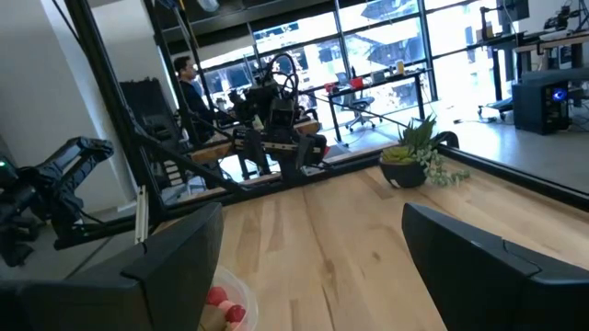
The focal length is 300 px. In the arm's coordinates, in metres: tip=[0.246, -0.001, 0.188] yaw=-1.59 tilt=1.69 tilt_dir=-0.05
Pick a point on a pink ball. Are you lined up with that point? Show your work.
Pink ball: pixel (225, 304)
Going straight down, the gripper lands: below the picture
Offset right in the picture: about -0.131 m
Offset up in the picture: about 0.192 m
Picture right, in the arm's axes = (cos(yaw), sin(yaw)) = (cos(-1.59), sin(-1.59)) = (-0.019, -1.000)
Picture up, in the arm's axes = (-sin(yaw), cos(yaw)) = (1.000, -0.019)
Move = offset right * picture right + offset up * picture up = -0.131 * (-0.019, -1.000) + 0.192 * (1.000, -0.019) = (0.194, 0.127) m
Goal = tip + move = (0.246, -0.001) + (0.194, 0.127) = (0.440, 0.126) m
Distance to move = sqrt(0.194^2 + 0.127^2) = 0.232 m
Lined up (within 0.02 m)? 0.232 >= 0.02, so no
